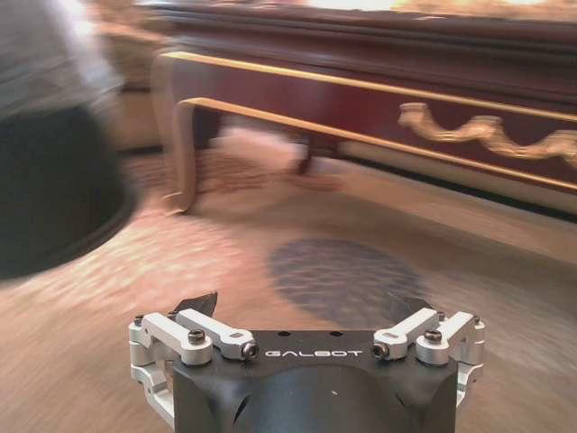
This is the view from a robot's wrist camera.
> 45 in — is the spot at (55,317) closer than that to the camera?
Yes.
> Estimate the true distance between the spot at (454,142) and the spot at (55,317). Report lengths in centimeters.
I get 70.4 cm.
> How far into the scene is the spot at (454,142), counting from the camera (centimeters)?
Looks like 55.7 cm.
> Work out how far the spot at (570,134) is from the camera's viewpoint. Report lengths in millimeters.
I'd estimate 474 mm.
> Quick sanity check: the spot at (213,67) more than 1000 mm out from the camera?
No.
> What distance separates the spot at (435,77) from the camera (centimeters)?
It's 53.8 cm away.
